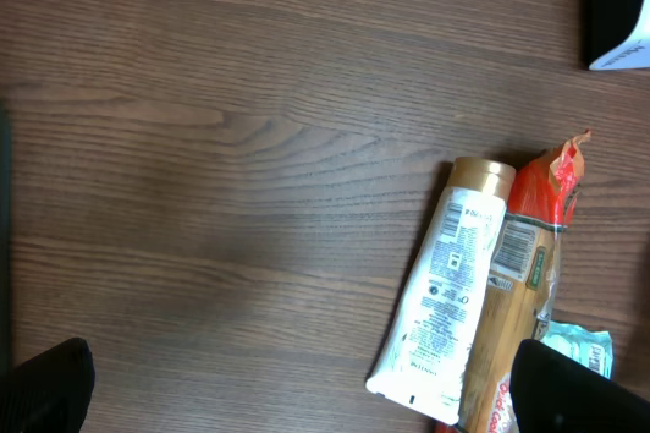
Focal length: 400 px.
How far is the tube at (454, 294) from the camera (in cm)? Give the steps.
True size ≈ 21.5 cm
Endpoints: (409, 408), (506, 165)
Size in pixels = √((506 − 409)² + (408 − 165)²) = 262 px
Depth = focal length × true size / size in pixels = 400 × 21.5 / 262 = 32.8 cm
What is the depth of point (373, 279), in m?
0.35
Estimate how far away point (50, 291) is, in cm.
32.4
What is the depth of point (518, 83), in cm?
34.6
